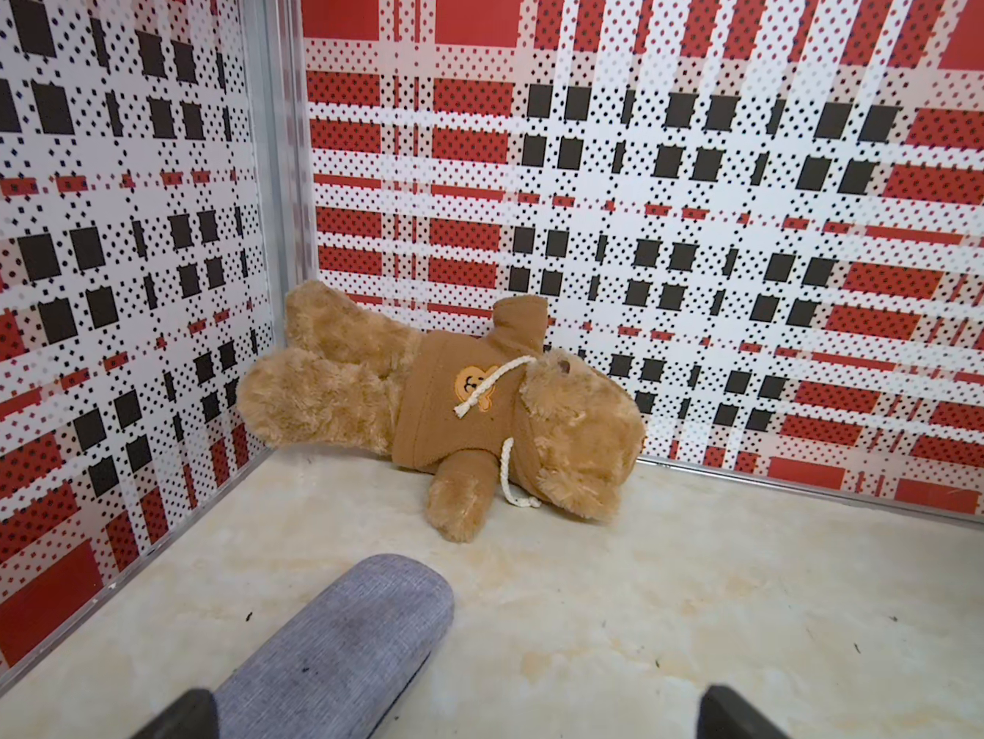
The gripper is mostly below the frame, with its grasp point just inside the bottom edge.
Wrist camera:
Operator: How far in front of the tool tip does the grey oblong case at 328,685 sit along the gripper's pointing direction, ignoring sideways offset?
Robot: ~0.082 m
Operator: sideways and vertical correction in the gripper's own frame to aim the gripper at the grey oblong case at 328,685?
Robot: 0.054 m left, 0.099 m down
